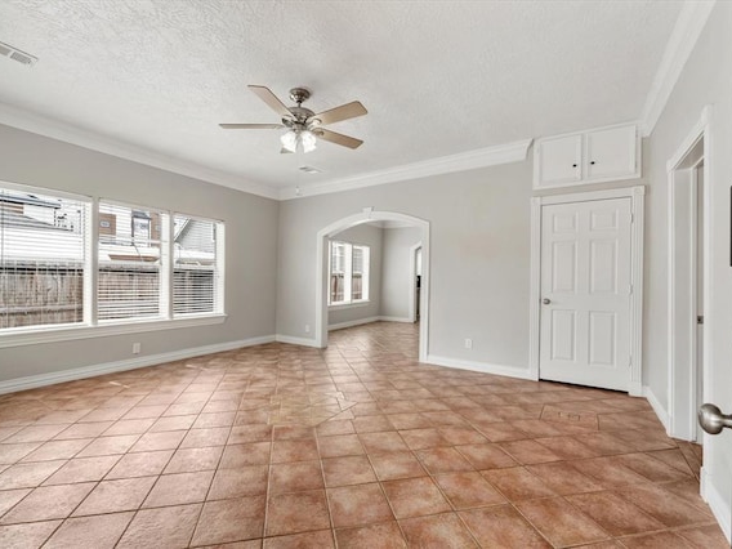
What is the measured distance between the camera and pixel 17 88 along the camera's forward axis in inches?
126

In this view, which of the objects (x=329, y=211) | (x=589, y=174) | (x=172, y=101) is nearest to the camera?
(x=172, y=101)

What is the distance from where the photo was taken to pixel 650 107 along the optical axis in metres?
3.33

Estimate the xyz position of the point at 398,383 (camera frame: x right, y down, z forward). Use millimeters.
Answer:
(381, 1269, 4115)

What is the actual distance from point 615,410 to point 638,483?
4.51 ft

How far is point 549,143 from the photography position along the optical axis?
13.6 ft

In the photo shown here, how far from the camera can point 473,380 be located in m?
4.21

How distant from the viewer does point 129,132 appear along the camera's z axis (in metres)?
4.09

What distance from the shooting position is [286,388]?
12.8 feet

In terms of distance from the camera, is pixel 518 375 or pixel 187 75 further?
pixel 518 375

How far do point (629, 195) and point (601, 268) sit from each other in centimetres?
82

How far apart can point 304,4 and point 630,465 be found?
3609mm

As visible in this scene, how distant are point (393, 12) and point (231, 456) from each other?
122 inches

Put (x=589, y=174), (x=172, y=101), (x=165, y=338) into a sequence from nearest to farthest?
(x=172, y=101) → (x=589, y=174) → (x=165, y=338)

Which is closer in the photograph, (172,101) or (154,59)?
(154,59)

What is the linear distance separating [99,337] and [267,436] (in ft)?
9.83

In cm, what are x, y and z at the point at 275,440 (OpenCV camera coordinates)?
(-69, 125, 267)

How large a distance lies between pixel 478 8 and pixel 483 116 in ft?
4.98

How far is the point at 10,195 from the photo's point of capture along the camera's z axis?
369cm

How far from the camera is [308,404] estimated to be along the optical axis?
3446mm

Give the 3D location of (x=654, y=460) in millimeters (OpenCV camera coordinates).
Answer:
(1954, 1265, 2395)

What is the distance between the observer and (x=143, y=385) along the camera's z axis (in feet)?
12.9

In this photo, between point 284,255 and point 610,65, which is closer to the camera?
point 610,65
